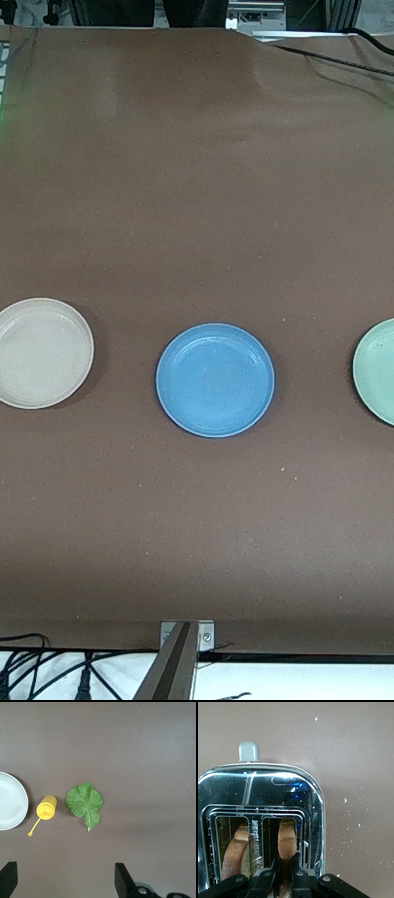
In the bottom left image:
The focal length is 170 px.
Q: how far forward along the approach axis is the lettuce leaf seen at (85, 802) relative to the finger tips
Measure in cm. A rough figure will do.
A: 39 centimetres.
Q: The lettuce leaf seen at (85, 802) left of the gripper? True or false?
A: False.
